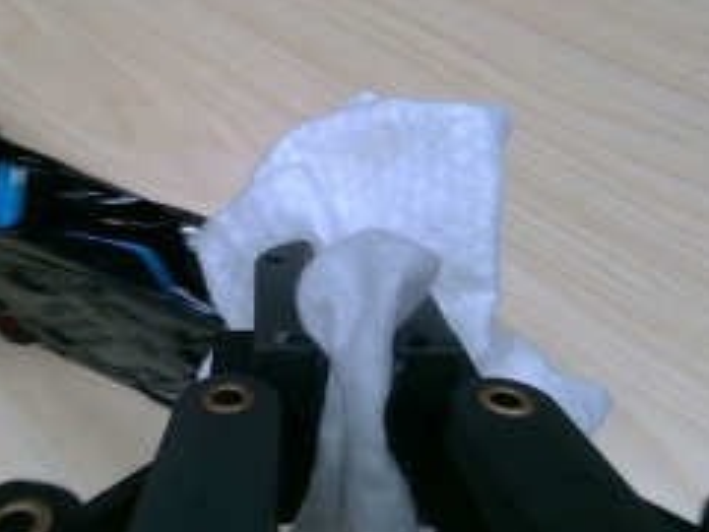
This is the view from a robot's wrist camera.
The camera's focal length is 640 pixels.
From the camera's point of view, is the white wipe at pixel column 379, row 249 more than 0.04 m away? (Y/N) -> Y
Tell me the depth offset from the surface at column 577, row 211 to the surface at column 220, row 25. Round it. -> Compared with the surface at column 577, row 211, the surface at column 220, row 25 is farther from the lens by 0.05 m.
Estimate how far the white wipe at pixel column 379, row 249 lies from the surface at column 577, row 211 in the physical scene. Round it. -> The surface at column 577, row 211 and the white wipe at pixel column 379, row 249 are 0.16 m apart.
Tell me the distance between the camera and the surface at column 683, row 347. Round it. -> From where the picture was taken, the surface at column 683, row 347 is about 0.20 m away.
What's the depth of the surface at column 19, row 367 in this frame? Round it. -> The surface at column 19, row 367 appears at a camera distance of 0.17 m.
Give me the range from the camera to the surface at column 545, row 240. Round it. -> The surface at column 545, row 240 appears at a camera distance of 0.22 m.
